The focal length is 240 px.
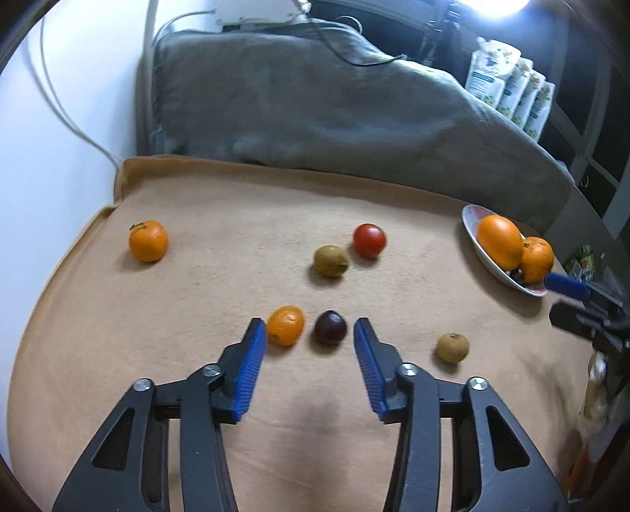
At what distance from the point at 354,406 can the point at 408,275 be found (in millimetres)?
136

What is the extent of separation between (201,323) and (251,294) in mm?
44

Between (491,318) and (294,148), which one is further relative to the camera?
(294,148)

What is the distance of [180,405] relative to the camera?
0.205 feet

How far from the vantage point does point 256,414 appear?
0.118m

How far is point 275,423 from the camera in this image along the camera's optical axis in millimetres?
116

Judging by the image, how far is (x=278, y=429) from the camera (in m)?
0.114

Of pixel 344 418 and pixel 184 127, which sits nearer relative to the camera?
pixel 344 418

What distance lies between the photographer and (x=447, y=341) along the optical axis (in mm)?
156

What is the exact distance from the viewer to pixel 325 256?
0.630 feet

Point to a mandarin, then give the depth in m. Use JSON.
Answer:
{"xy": [148, 241], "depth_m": 0.166}

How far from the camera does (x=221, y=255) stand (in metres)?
0.198

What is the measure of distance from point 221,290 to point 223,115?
217 millimetres

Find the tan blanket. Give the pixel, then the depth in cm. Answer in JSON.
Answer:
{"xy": [196, 307], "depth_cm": 15.9}

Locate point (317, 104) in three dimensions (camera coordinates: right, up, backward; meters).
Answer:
(0.009, 0.177, -0.232)

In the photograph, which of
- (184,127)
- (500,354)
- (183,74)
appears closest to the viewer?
(500,354)

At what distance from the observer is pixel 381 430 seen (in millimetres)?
119

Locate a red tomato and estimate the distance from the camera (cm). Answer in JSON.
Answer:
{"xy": [368, 241], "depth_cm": 21.6}

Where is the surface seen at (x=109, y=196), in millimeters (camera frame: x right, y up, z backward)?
(-239, 78, -206)

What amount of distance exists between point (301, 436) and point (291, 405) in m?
0.021
